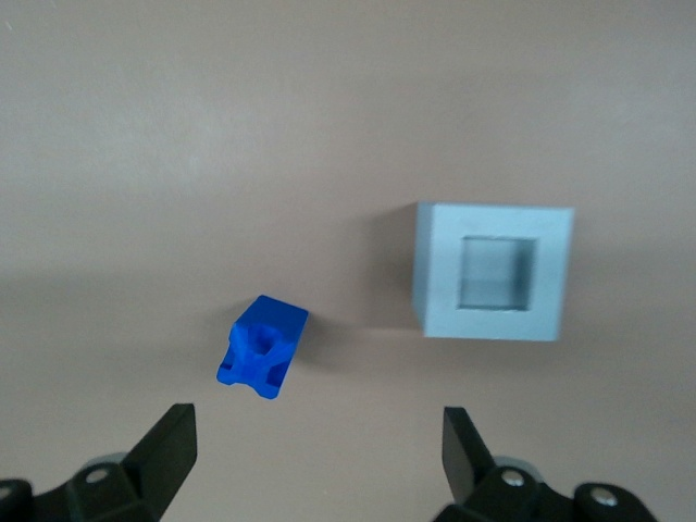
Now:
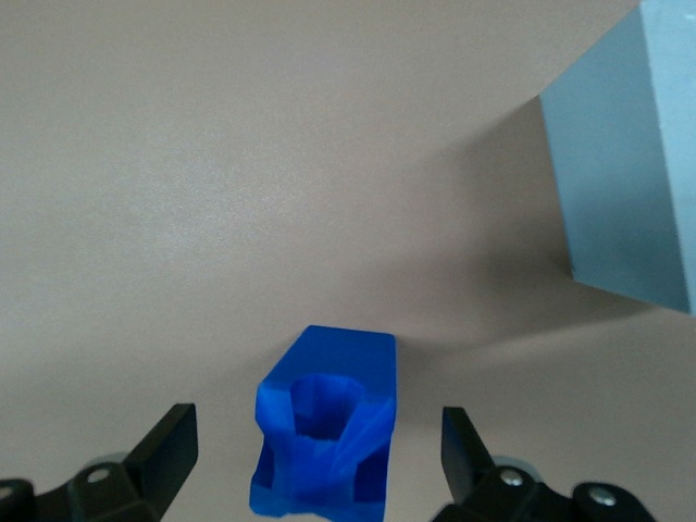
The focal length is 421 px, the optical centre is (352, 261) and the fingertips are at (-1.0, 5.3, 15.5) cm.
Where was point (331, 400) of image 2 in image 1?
[265, 338]
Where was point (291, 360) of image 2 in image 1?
[250, 314]
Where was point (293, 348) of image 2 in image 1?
[251, 307]
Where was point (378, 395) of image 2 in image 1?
[288, 340]
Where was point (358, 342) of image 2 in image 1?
[286, 311]
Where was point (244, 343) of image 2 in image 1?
[221, 295]
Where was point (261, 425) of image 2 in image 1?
[231, 341]
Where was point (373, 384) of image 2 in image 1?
[287, 335]
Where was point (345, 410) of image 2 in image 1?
[270, 343]
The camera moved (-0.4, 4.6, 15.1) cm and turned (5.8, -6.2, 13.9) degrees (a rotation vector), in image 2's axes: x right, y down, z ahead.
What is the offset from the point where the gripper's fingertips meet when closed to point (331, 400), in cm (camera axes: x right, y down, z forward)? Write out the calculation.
In image 1: (265, 338)
Lens distortion: small
Corrected for the turn = (265, 338) rotated by (-5.8, 6.2, -13.9) degrees = (336, 395)
Parallax in x = 336 − 331 = 5 px, too small to triangulate
Estimated depth ≈ 14.3 cm
Right of the camera = (x − centre x) × depth ÷ focal length = (331 − 352) × 14.3 ÷ 421 = -0.7 cm
Down from the camera = (y − centre y) × depth ÷ focal length = (400 − 261) × 14.3 ÷ 421 = 4.7 cm
Offset = (right, down, depth) − fingertips = (-0.7, 4.7, 14.3) − (-1.0, 5.3, 15.5) = (0.3, -0.6, -1.2) cm
Is that point where the fingertips would close? yes
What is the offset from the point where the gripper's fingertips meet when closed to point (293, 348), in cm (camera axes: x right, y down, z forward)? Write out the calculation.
In image 1: (251, 307)
Lens distortion: small
Corrected for the turn = (251, 307) rotated by (-5.8, 6.2, -13.9) degrees = (315, 367)
Parallax in x = 315 − 293 = 22 px
Pixels from centre = 315 − 352 = -37 px
Depth = (focal length × move right − pixels from centre × move ahead) ÷ parallax = (421 × (-0.4) − (-37) × 15.1) ÷ 22 = (-168.4 − (-558.7)) ÷ 22 = 390.3 ÷ 22 = 17.7 cm
Right of the camera = (x − centre x) × depth ÷ focal length = (293 − 352) × 17.7 ÷ 421 = -2.5 cm
Down from the camera = (y − centre y) × depth ÷ focal length = (348 − 261) × 17.7 ÷ 421 = 3.7 cm
Offset = (right, down, depth) − fingertips = (-2.5, 3.7, 17.7) − (-1.0, 5.3, 15.5) = (-1.5, -1.6, 2.2) cm
Is that point where the fingertips would close? no
